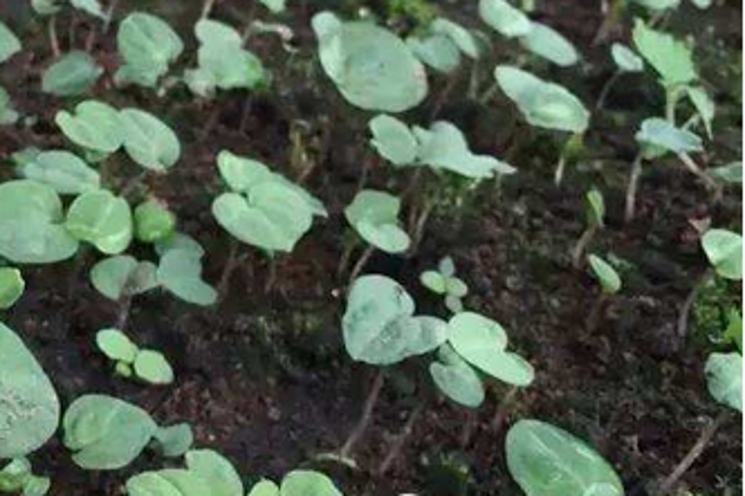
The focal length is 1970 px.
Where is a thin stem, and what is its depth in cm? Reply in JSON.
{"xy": [364, 416], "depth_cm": 40.9}
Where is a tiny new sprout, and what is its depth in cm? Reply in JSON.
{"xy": [382, 342], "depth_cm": 38.8}
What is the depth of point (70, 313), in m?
0.43
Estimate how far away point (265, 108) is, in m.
0.51
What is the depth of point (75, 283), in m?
0.44
